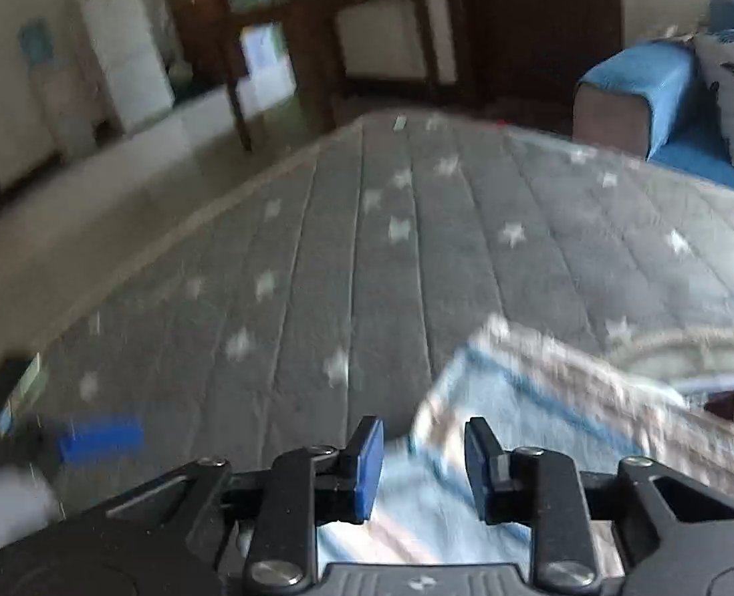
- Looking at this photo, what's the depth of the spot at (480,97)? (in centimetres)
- 224.3 cm
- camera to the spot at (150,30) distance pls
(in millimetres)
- 3550 mm
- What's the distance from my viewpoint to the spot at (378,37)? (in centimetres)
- 241.4 cm
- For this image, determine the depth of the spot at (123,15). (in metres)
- 3.091 m
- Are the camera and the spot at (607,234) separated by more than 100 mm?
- Yes
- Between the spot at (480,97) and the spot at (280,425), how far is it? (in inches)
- 90.3 in
